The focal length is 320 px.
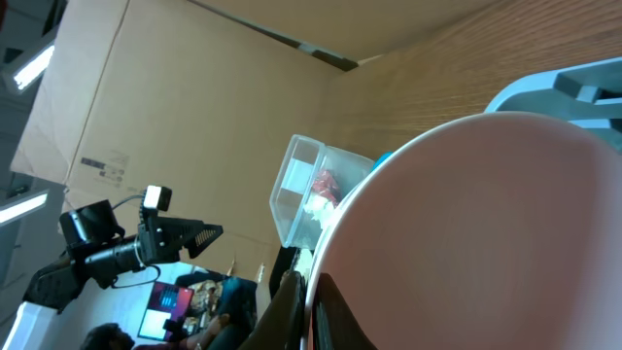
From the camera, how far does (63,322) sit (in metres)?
0.512

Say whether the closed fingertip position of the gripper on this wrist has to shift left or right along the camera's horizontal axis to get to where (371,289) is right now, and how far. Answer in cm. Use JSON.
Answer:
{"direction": "right", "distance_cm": 2.4}

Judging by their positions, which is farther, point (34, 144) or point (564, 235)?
point (34, 144)

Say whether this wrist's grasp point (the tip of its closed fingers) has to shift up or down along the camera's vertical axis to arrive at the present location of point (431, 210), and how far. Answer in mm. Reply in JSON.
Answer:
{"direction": "up", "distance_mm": 21}

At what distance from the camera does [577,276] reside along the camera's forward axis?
0.130 meters

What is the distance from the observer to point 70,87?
946 millimetres

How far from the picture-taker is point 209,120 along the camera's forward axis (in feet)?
3.446

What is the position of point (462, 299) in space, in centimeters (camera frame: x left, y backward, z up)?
(-6.6, -13.5, -5.4)

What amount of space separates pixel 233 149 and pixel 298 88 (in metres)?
0.309

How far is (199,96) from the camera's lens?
103.1 centimetres

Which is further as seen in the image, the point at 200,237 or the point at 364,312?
the point at 200,237

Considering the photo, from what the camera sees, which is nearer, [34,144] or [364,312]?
[364,312]

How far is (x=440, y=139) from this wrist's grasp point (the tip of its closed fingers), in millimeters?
65

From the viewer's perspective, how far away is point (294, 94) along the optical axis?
3.626 feet

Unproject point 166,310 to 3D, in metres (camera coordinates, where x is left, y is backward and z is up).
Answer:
(1.412, -3.119, -1.368)

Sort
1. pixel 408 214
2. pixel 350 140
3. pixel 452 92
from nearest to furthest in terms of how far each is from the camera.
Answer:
pixel 408 214 → pixel 452 92 → pixel 350 140

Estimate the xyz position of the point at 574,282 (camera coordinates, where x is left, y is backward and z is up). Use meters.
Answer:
(-0.112, -0.131, -0.046)

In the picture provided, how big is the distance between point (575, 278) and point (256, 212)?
3.455 ft

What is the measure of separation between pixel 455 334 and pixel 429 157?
0.269 feet

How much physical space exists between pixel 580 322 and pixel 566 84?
108mm

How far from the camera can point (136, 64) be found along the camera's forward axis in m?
0.974

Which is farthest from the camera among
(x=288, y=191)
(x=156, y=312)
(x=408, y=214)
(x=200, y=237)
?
(x=156, y=312)

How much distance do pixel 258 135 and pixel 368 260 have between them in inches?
39.91

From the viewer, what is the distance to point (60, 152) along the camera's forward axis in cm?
96.8

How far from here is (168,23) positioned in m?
0.974

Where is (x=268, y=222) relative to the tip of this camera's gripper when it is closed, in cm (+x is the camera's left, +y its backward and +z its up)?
(14.5, -105.7, -14.3)

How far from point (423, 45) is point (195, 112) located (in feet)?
2.487
